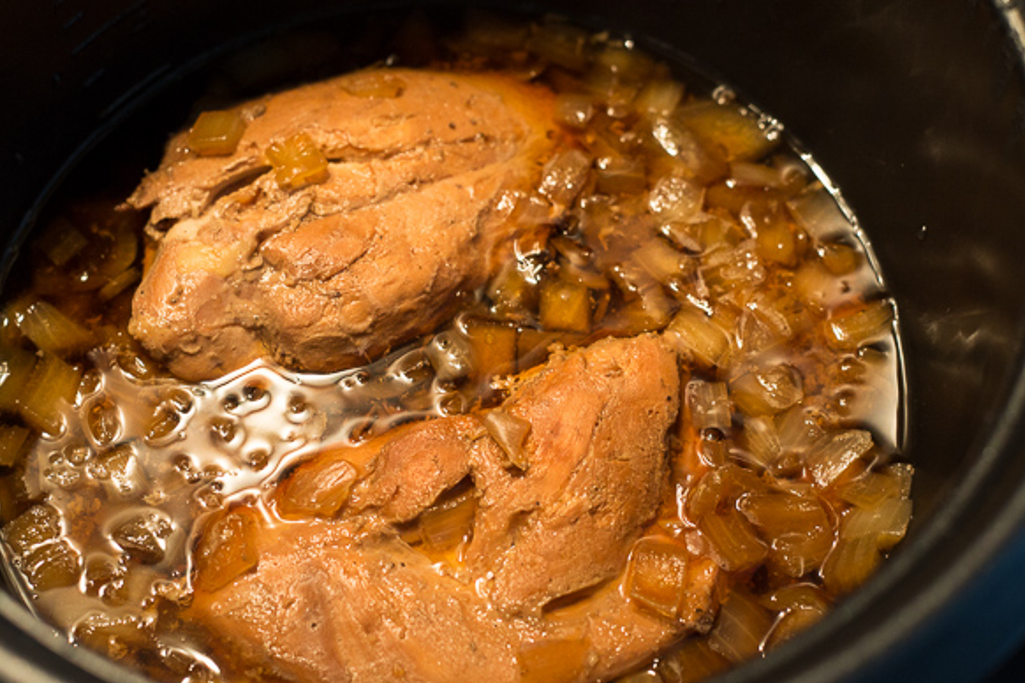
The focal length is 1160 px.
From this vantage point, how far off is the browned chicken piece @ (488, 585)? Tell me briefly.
Around 10.4 inches.
